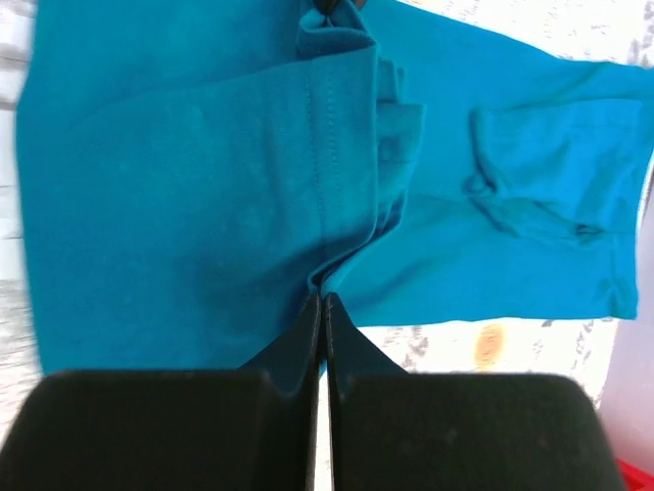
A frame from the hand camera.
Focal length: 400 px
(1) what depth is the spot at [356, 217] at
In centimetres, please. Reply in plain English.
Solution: Measured from the camera, the spot at [356, 217] is 15.0 centimetres away.
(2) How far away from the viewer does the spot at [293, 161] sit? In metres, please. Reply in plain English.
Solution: The range from the camera to the spot at [293, 161] is 0.144 metres.
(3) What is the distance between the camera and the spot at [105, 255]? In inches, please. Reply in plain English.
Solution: Along the camera's viewing axis, the spot at [105, 255] is 6.3 inches out.
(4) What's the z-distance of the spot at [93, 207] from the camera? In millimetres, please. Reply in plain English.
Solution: Looking through the camera, the spot at [93, 207] is about 156 millimetres away.
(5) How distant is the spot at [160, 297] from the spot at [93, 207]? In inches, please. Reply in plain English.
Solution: The Euclidean distance from the spot at [93, 207] to the spot at [160, 297] measures 1.7 inches.
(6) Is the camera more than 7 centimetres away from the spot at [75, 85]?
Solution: Yes.
